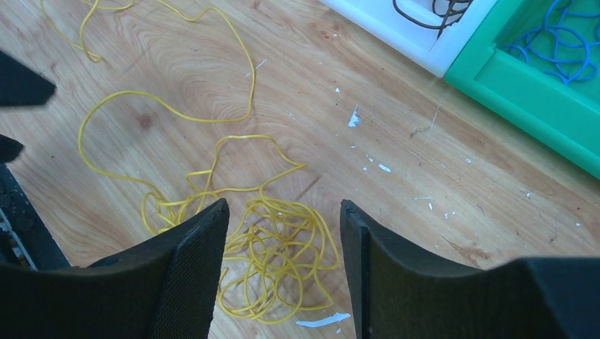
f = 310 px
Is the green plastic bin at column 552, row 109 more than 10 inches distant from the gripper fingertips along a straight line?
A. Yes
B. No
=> B.
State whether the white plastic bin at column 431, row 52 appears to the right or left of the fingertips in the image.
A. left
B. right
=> B.
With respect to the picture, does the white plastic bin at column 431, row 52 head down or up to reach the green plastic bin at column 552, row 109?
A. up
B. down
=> B.
